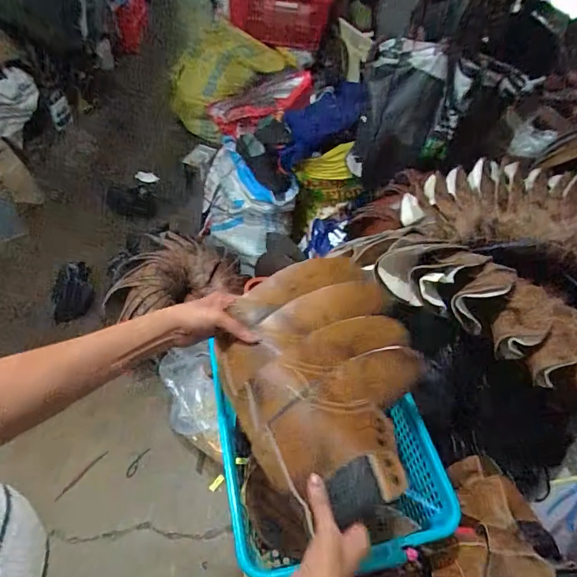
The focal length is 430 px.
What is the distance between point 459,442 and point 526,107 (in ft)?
3.618

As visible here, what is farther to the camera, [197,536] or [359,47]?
[359,47]

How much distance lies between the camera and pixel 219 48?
2547 millimetres

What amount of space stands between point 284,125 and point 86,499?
4.615 ft

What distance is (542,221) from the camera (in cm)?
118.9

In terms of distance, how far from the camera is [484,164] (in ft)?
4.358

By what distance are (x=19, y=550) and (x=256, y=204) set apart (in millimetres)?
1439

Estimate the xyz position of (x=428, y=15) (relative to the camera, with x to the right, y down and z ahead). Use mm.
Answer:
(457, -889, 1395)

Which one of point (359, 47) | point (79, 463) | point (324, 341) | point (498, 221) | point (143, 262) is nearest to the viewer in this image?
point (324, 341)

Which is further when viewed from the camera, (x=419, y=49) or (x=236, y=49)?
(x=236, y=49)

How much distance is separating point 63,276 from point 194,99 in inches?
51.83

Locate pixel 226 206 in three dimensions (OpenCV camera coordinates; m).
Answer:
(-0.237, -0.314, 1.643)

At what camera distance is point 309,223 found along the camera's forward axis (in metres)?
1.643

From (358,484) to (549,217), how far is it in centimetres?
105.6

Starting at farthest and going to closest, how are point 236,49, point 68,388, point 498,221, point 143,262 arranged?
1. point 236,49
2. point 143,262
3. point 498,221
4. point 68,388

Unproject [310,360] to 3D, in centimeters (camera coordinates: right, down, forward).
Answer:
(2.9, 9.3, 54.8)

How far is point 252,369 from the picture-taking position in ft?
1.760

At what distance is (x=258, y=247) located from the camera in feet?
5.475

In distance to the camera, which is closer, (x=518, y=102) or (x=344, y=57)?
(x=518, y=102)

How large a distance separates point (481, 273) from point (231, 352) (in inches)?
20.73

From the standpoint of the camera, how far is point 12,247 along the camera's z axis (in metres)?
2.084

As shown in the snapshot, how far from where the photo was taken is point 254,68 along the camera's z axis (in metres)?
2.486

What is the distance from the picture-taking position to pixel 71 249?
2.046 meters
